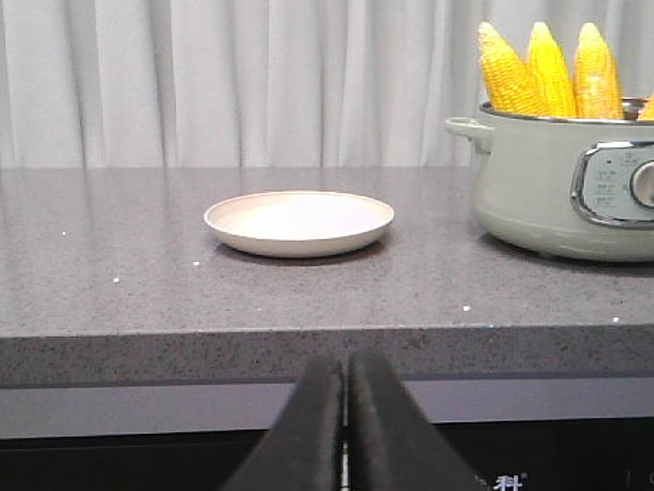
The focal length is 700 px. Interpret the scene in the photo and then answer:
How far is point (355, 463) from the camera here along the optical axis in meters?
0.100

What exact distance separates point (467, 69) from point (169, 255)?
621 mm

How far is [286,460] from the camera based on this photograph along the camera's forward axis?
0.084 metres

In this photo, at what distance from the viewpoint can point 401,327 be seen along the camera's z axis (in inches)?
20.56

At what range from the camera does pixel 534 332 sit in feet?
1.722

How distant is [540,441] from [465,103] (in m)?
0.668

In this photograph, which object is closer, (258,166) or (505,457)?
(505,457)

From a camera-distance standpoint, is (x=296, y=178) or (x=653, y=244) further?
(x=296, y=178)

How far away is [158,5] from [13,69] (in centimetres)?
23.6

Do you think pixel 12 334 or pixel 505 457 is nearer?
pixel 12 334

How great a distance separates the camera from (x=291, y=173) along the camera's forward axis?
1.069m

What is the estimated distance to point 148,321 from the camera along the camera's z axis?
1.759 ft

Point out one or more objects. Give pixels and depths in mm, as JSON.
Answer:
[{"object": "corn", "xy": [597, 72], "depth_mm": 751}, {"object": "pot", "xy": [606, 181], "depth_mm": 593}]

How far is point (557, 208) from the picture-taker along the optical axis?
2.027 ft

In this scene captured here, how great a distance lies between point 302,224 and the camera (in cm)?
76.1

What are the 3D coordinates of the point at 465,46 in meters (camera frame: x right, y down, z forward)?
(0.214, -0.307, 1.085)

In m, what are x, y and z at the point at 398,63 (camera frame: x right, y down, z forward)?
(0.111, -0.282, 1.092)

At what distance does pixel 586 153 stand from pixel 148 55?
0.713 m
